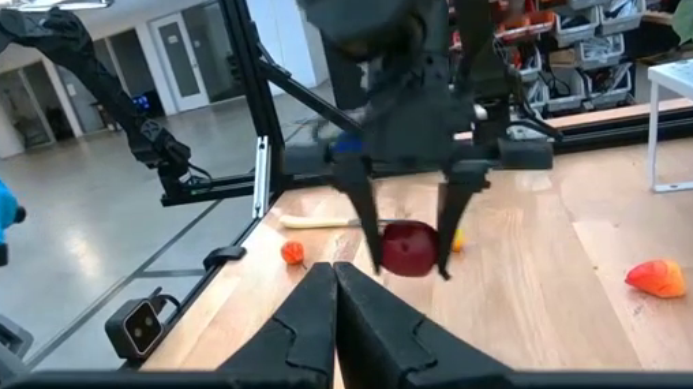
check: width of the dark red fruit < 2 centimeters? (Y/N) N
